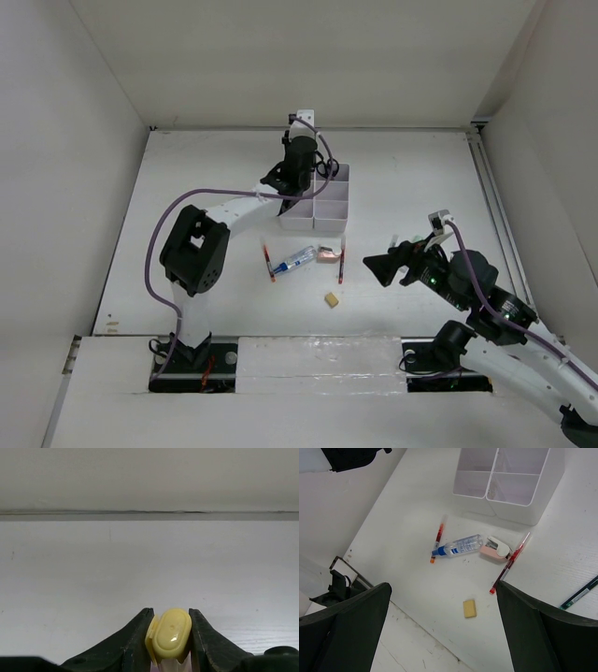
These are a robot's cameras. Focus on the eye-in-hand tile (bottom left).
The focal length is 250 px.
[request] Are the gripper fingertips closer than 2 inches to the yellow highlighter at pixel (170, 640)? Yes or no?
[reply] Yes
